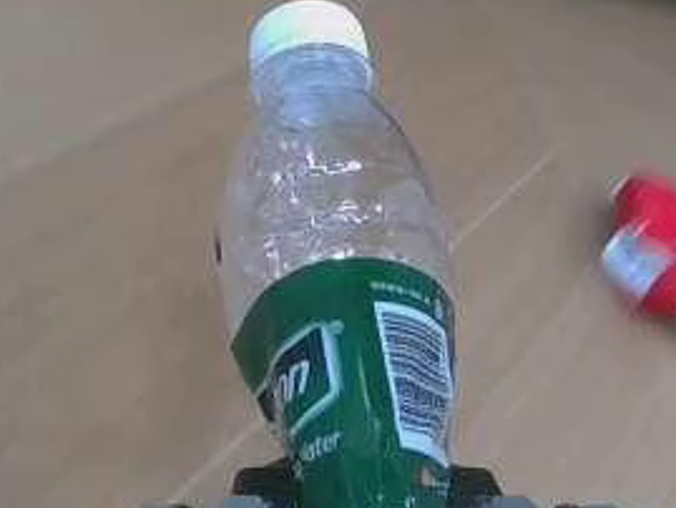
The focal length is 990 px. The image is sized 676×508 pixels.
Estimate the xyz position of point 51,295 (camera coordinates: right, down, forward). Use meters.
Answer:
(-0.101, 0.015, 0.344)

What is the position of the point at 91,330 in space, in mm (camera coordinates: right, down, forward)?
(-86, 27, 339)

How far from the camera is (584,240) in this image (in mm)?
476

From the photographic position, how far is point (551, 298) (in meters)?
0.436

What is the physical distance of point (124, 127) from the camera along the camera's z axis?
1.388 ft

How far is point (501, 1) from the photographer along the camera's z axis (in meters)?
0.631

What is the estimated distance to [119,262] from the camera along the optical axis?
14.39 inches

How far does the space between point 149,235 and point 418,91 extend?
199 mm

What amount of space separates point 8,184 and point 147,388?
10.5cm

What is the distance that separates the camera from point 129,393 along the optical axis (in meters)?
0.326

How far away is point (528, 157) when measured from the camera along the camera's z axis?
51.2 cm

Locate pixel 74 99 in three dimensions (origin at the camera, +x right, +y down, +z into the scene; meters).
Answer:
(-0.115, -0.067, 0.424)

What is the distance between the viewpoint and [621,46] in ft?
2.114

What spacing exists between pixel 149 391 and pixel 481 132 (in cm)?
25.5

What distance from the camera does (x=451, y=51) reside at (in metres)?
0.564
